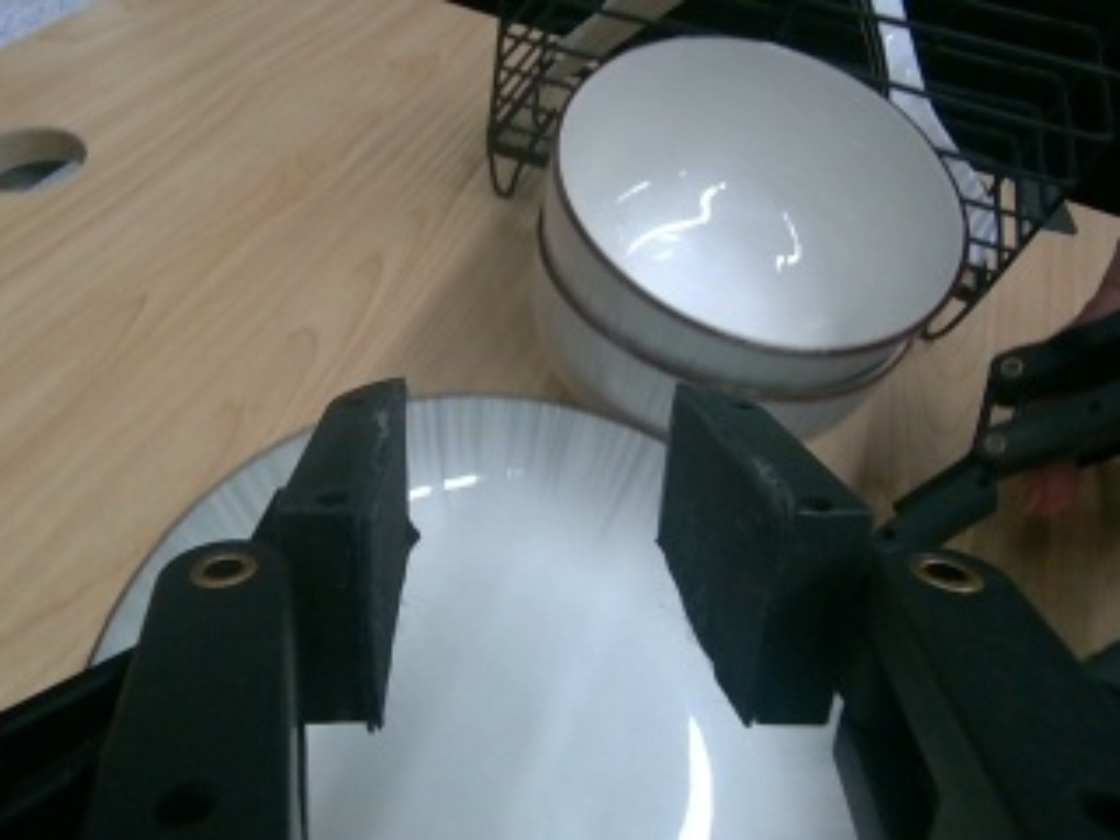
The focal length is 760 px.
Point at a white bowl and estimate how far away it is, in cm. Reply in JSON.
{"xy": [754, 215], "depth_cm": 23.3}
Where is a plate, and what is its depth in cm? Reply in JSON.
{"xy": [565, 733], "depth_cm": 18.9}
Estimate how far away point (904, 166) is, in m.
0.221
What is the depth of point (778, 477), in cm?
7.6
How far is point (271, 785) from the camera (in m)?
0.046
